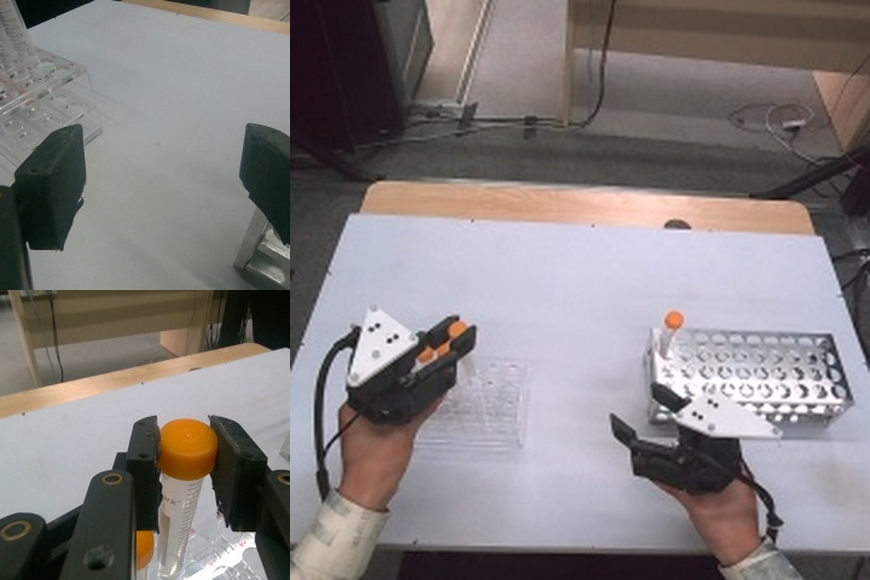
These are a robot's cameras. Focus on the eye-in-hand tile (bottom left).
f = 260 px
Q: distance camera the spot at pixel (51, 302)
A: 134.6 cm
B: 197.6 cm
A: A
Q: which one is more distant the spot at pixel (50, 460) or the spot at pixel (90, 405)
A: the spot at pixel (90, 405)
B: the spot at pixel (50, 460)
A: A
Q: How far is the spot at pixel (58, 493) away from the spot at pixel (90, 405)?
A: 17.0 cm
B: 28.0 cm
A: A
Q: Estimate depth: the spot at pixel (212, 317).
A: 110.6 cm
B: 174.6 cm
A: B
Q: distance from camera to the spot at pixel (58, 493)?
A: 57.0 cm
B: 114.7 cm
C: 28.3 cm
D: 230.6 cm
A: C
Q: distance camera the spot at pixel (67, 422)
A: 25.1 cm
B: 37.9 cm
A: B
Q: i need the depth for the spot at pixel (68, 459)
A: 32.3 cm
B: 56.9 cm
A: A
